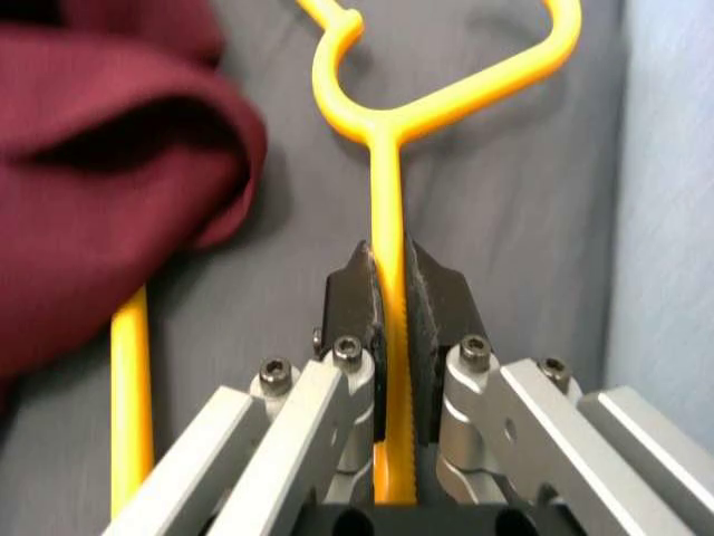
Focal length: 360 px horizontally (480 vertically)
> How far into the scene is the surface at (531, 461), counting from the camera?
approximately 2.5 in
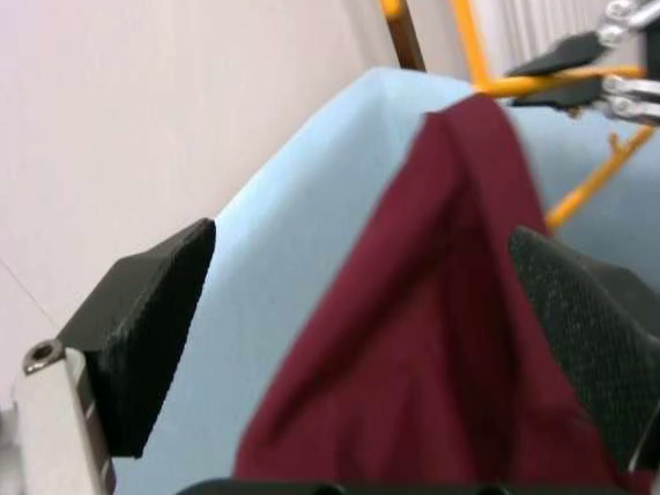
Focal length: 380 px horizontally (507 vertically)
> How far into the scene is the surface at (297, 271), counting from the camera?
approximately 24.3 in
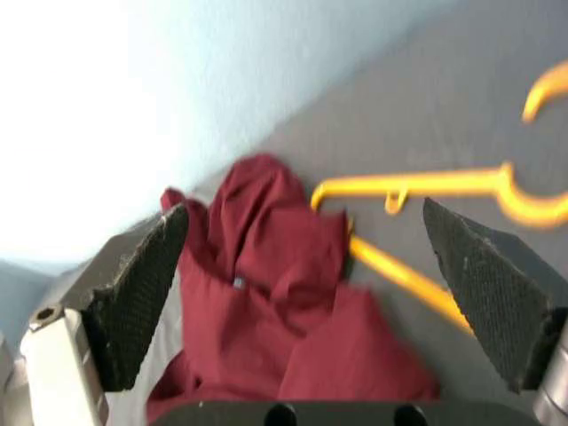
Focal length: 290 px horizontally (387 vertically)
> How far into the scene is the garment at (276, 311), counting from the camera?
approximately 12.1 in
